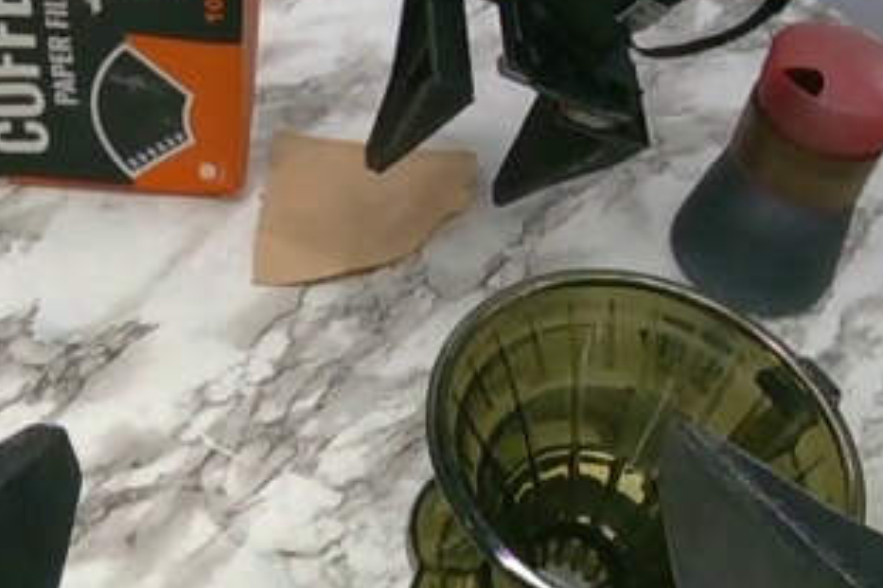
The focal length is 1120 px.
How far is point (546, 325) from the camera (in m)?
0.295
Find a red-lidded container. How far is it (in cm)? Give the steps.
Position in the image: (765, 225)
Edge pixels: (734, 138), (856, 199)
Size in the image = √((856 - 734)² + (199 - 138)²) = 136 px
True size ≈ 6.5 cm
Distance = focal length × true size / size in the image = 1120 × 6.5 / 136 = 53.5 cm
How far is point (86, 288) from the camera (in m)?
0.538
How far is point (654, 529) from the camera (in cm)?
31.7
